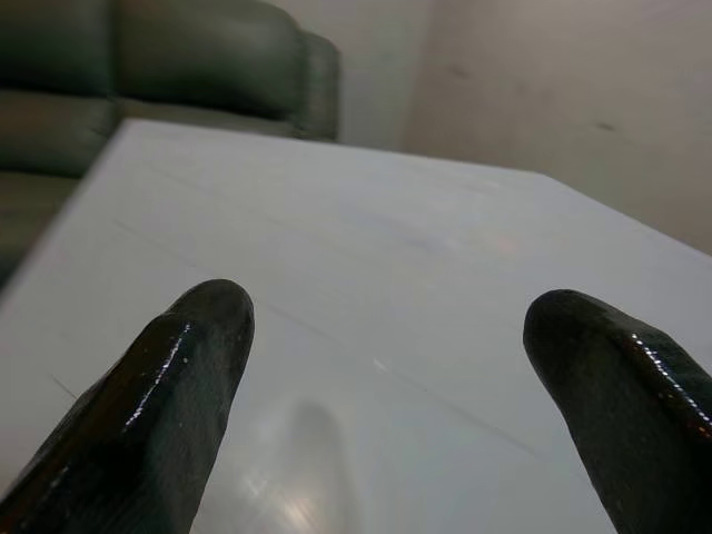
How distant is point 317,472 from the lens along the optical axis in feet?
0.536

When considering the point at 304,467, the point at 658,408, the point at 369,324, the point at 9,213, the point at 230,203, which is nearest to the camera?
the point at 658,408

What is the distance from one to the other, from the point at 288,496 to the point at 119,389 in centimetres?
11.1

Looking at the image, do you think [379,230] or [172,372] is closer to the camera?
[172,372]

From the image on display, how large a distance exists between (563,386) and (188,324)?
0.232 feet

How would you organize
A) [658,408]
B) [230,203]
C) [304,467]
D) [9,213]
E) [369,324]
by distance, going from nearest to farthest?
1. [658,408]
2. [304,467]
3. [369,324]
4. [230,203]
5. [9,213]

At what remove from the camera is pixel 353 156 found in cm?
70.5

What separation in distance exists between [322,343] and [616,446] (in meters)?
0.177

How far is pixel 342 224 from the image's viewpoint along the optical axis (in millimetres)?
415

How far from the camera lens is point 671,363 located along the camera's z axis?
0.068 meters

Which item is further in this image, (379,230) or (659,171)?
(659,171)

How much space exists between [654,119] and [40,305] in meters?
1.078

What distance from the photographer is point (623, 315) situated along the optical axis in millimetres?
81

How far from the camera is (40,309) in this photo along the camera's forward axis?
217 millimetres

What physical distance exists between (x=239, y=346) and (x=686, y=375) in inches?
3.01

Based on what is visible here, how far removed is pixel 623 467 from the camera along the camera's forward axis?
0.071m

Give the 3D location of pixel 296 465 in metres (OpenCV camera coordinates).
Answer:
(-0.024, 0.073, 0.164)

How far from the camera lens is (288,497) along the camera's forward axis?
152mm

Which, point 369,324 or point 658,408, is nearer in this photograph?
point 658,408

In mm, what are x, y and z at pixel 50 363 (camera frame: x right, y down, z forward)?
(-129, 41, 186)

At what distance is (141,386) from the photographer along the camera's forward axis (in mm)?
61

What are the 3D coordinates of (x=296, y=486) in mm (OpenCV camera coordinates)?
(-23, 77, 156)
